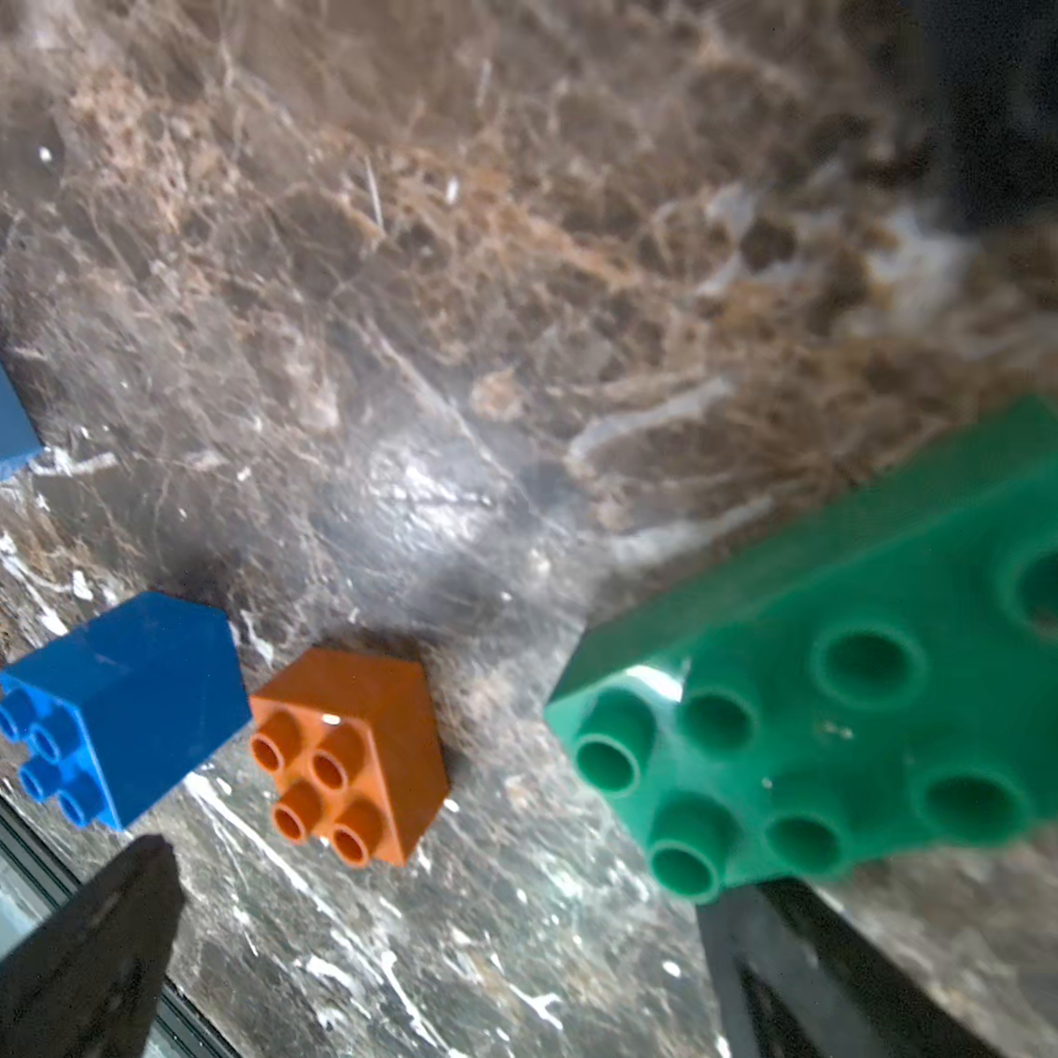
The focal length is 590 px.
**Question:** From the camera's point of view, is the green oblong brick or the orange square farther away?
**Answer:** orange square

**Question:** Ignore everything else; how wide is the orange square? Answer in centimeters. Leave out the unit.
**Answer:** 3.9

